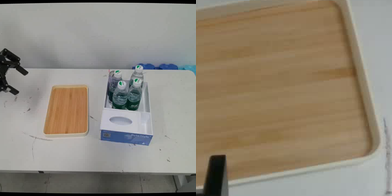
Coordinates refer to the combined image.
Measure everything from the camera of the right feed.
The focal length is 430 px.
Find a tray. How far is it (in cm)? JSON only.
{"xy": [220, 97], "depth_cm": 44.3}
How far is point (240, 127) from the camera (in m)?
0.433
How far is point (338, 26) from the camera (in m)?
0.455
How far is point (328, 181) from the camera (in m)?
0.415
